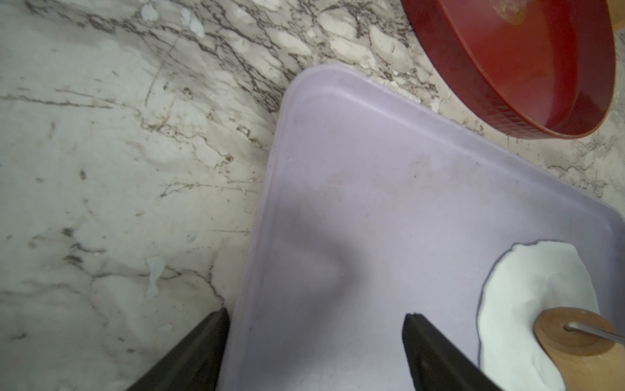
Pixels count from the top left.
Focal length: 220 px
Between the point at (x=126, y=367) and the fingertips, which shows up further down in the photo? the point at (x=126, y=367)
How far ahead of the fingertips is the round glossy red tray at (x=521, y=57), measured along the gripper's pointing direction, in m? 0.184m
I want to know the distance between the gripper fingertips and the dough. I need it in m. 0.181m
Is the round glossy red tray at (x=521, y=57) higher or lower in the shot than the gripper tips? higher
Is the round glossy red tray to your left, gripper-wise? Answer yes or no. no
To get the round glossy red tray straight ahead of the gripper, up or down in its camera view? up
